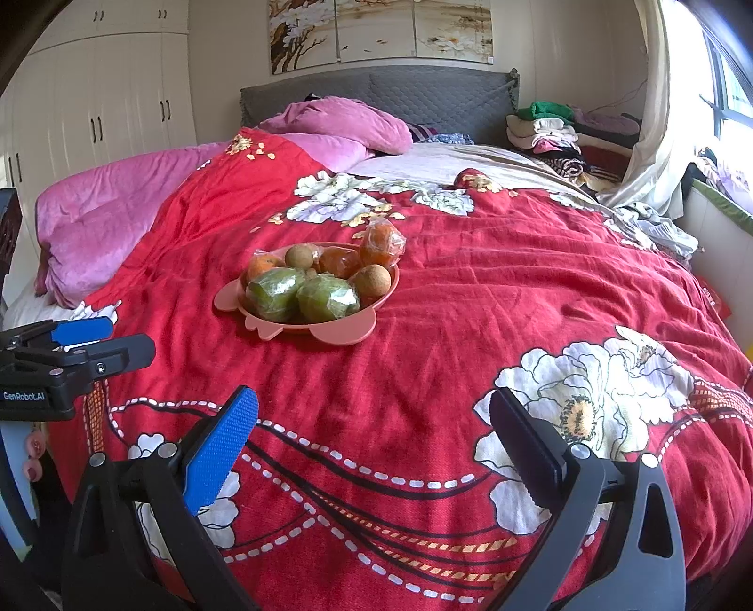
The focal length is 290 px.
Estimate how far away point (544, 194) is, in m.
0.500
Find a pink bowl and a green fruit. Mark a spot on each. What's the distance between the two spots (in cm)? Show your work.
Pink bowl: pixel (351, 329), depth ≈ 19.5 cm
Green fruit: pixel (328, 298), depth ≈ 20.6 cm
Offset across the image ≈ 2.8 cm
Depth offset = 20.6 − 19.5 = 1.1 cm
Total distance = √(offset across the image² + depth offset²) = √(2.8² + 1.1²) = 3.0 cm
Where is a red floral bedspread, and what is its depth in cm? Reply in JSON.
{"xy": [372, 489], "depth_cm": 11.9}
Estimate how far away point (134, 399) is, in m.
0.155
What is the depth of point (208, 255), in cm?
33.4
